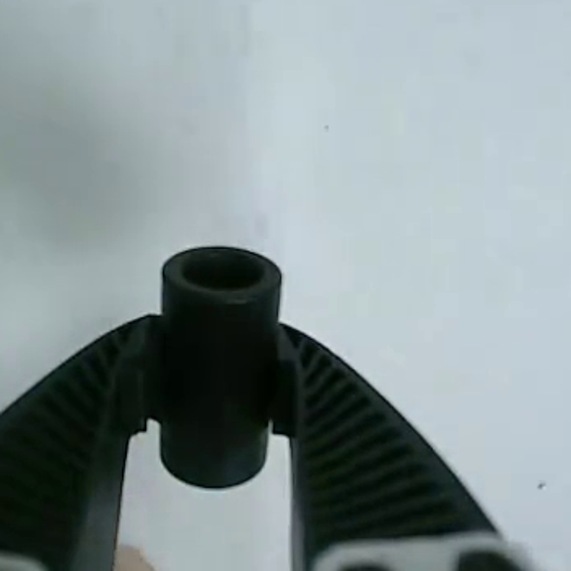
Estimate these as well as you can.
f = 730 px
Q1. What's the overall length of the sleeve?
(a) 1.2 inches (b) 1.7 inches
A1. b

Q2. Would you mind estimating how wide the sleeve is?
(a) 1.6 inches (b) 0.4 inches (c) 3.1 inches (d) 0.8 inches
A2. d

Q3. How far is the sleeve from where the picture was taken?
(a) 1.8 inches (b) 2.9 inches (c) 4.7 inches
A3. c

